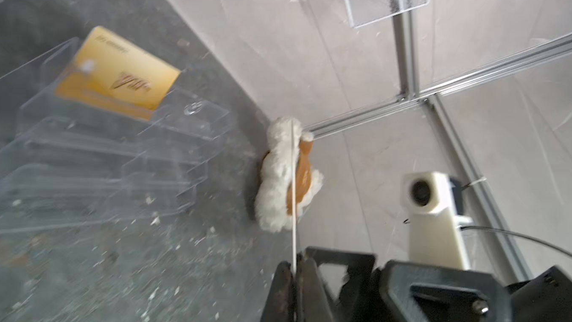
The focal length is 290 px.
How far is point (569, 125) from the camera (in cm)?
72.1
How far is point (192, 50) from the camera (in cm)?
53.6
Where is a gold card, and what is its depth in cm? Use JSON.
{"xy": [115, 77], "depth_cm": 23.0}
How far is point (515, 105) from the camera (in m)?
0.789
